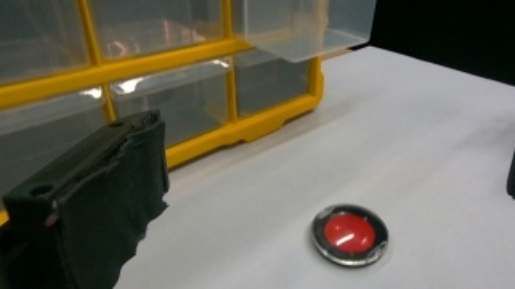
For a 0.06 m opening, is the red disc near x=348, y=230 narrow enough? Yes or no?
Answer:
yes
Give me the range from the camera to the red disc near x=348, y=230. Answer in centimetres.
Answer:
28.0 cm
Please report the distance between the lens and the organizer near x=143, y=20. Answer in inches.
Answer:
11.3 in
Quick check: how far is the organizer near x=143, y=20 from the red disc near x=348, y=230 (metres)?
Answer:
0.241 m
